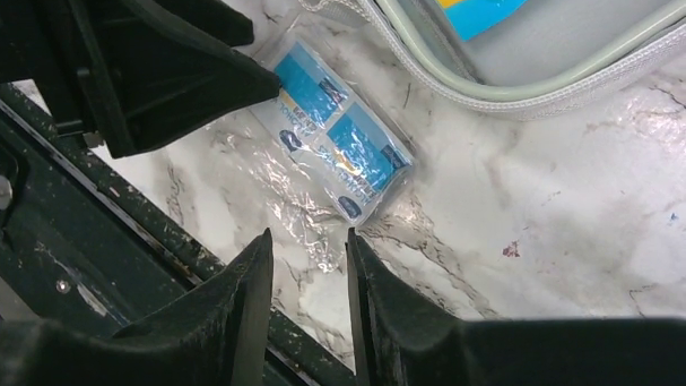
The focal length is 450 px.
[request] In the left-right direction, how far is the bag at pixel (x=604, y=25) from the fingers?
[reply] 118 mm right
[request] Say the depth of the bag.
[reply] 176 mm
